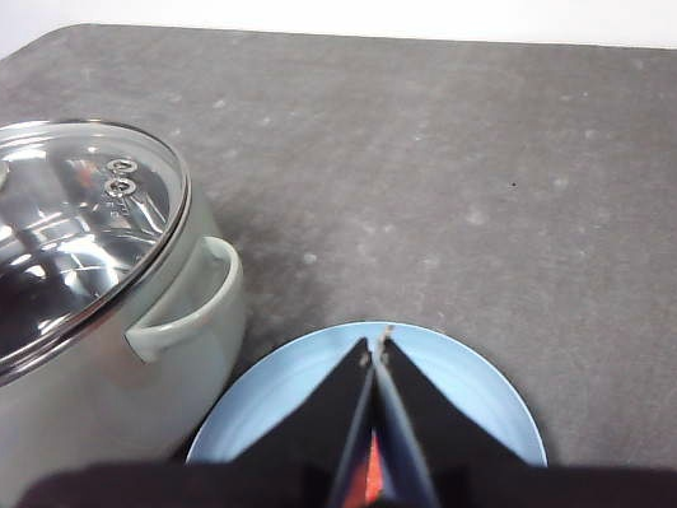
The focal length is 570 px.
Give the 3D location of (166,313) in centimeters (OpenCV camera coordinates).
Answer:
(-8.8, 3.1, 30.2)

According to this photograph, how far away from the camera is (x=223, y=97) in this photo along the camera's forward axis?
0.71 metres

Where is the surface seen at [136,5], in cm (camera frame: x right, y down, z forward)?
(-31.4, -38.9, 91.6)

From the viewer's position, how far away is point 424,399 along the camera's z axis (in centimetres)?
9.8

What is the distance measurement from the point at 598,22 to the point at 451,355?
509 millimetres

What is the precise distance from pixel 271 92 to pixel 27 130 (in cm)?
34.7

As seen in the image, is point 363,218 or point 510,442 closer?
point 510,442

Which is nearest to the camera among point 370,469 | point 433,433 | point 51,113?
point 433,433

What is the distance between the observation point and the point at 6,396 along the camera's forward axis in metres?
0.26

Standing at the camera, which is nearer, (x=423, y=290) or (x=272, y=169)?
(x=423, y=290)

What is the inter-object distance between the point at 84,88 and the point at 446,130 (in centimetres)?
50.1

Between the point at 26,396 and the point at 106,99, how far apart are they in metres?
0.57

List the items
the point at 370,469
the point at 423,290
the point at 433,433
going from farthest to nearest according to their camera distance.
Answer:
the point at 423,290
the point at 370,469
the point at 433,433

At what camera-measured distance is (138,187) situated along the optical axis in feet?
1.33

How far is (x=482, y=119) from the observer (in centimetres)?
59.2

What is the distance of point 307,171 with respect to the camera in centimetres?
57.2

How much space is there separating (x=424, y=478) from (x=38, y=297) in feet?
1.42

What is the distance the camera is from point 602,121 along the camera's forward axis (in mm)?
556

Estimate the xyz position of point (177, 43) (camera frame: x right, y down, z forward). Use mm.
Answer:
(-236, -310, 859)

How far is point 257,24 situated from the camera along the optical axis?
854mm

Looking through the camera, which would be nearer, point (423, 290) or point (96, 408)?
point (96, 408)

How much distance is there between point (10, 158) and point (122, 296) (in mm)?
190

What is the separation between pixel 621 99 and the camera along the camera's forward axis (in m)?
0.58
